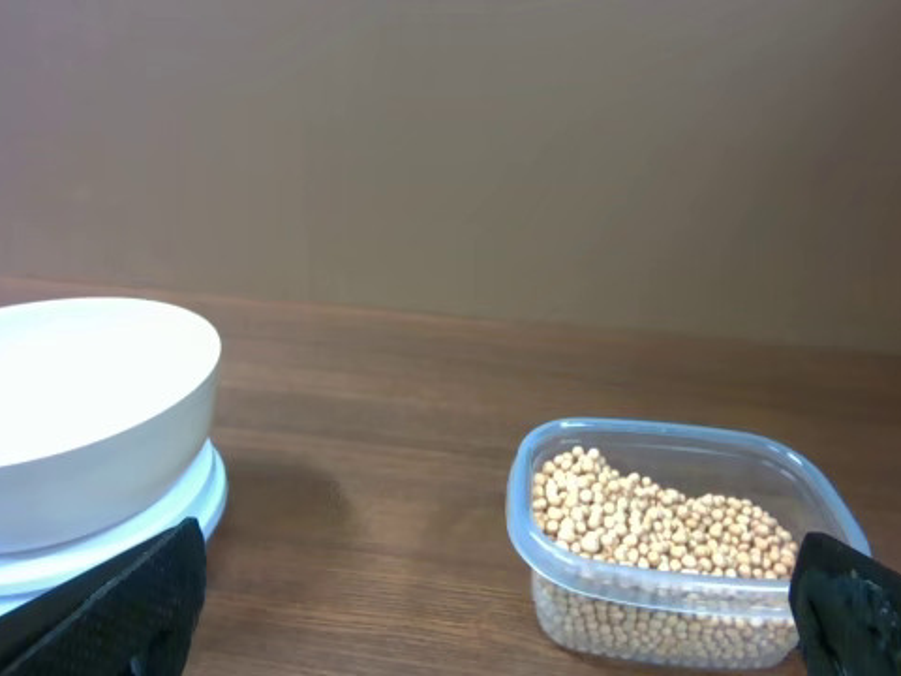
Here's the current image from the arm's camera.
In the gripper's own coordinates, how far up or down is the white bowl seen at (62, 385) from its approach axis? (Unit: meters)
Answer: 0.106 m down
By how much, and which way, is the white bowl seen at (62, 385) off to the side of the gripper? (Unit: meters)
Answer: 0.265 m left
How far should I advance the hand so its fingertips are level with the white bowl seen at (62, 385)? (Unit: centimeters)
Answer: ~24.4 cm
